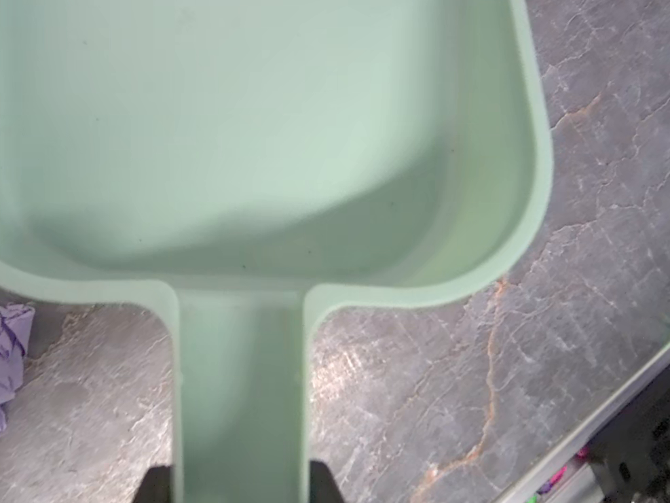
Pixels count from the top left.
What's the distance between the spot at pixel (500,88) and the mint-green dustpan @ (229,65)? Tell me briefly. approx 6.9 cm
does the camera sit more than 70 cm from the spot at pixel (604,361)
(yes/no) No
From the camera's point of view, which is nearer: the spot at pixel (20,438) or the mint-green dustpan @ (229,65)? Tell me briefly. The mint-green dustpan @ (229,65).
Which one is less deep in the scene, the spot at pixel (453,317) or the spot at pixel (83,35)? Tell me briefly. The spot at pixel (83,35).
What depth would a depth sensor at the camera report for the spot at pixel (244,42)? Tell me briefly. 12.4 cm from the camera.
